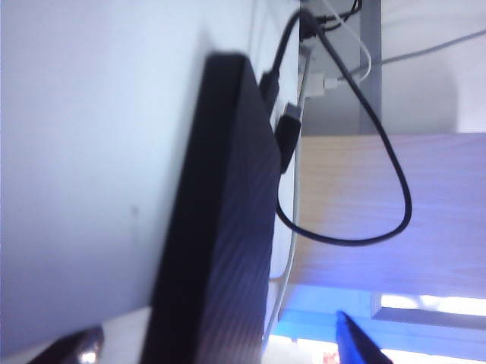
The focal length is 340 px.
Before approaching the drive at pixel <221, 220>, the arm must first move 0 in right and 1 in up.
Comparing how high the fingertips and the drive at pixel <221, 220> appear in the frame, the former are lower.
